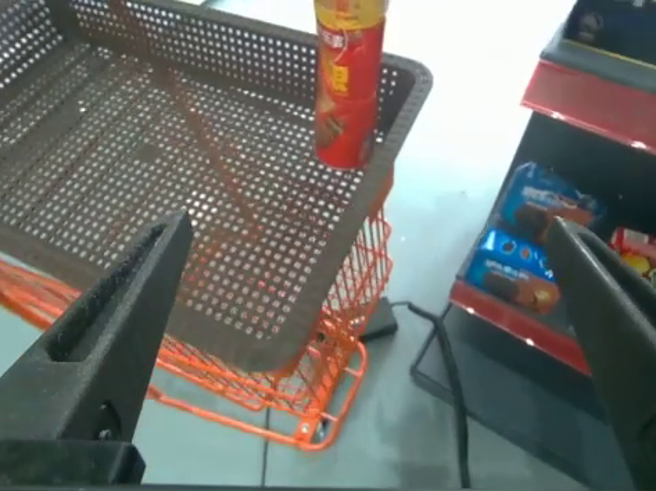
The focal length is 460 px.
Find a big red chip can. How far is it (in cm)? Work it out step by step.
Position in the image: (351, 126)
Edges: (318, 84), (377, 84)
Size in the image = 377 - 318 = 59 px
Actual size ≈ 5.3 cm
Distance = focal length * actual size / size in the image = 460 * 5.3 / 59 = 41.3 cm
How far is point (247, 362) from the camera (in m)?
0.322
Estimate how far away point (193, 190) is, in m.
0.483
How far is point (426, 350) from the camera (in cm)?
104.5
